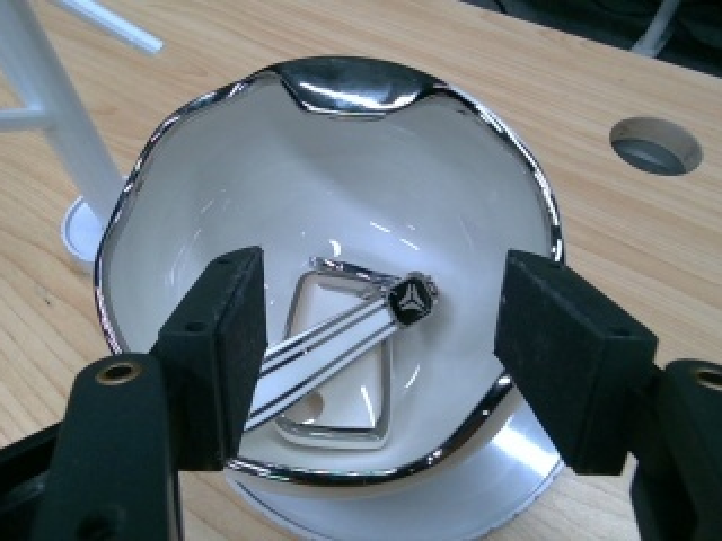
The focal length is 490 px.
larger camera distance pixel 542,127 or the bowl seen at 339,170 = pixel 542,127
direct distance the bowl seen at 339,170–pixel 445,122 (inches) = 2.0
pixel 445,122 z-depth (inches) = 5.8
further back: pixel 605,224 or the black emblem seen at 411,298 = pixel 605,224
farther from camera (pixel 39,30 vs pixel 628,23) = pixel 628,23
nearer to lens (pixel 46,296 / pixel 16,174) = pixel 46,296
